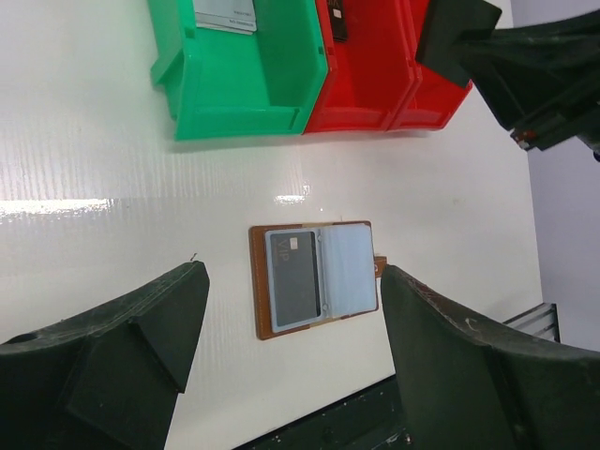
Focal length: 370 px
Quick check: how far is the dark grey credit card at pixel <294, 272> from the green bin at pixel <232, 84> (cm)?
~18.3 centimeters

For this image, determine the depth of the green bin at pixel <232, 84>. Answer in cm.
~33.3 centimeters

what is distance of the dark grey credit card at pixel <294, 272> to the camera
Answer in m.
~0.354 meters

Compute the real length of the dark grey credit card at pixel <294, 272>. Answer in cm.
~8.6 centimeters

